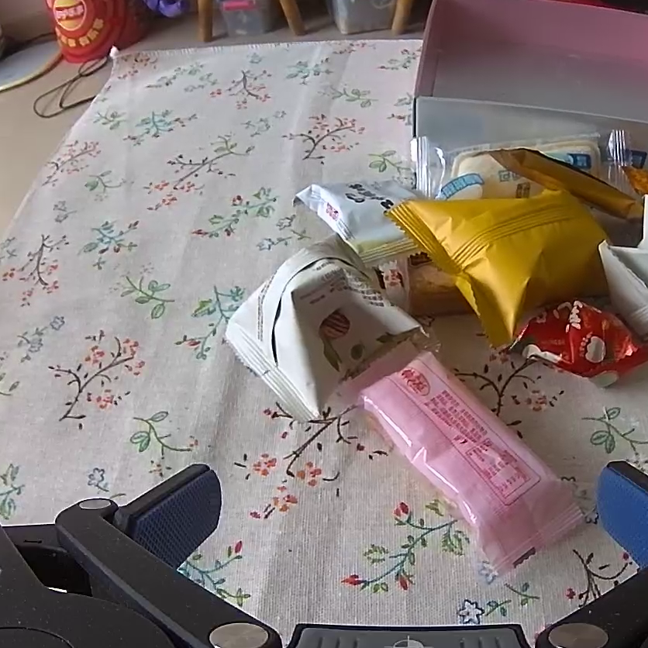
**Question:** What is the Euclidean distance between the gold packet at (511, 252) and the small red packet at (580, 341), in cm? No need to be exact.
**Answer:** ~5cm.

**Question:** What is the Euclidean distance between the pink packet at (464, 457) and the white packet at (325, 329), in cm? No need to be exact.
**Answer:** ~8cm.

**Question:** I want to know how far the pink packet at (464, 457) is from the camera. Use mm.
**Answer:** ~204mm.

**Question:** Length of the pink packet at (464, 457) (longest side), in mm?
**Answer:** ~89mm.

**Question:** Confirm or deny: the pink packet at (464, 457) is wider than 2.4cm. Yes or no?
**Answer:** Yes.

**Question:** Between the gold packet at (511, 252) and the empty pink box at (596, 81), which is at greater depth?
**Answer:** The empty pink box.

